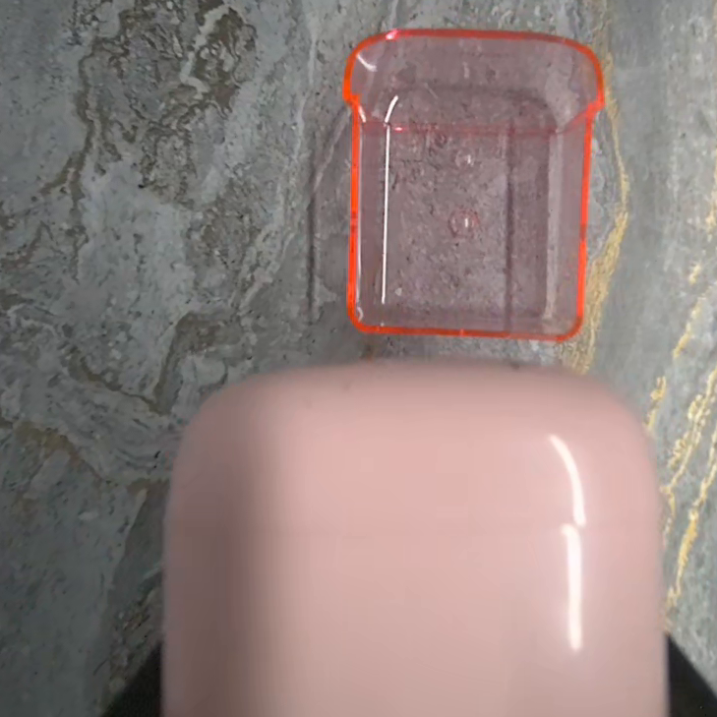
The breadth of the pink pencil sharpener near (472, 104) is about 61 millimeters.
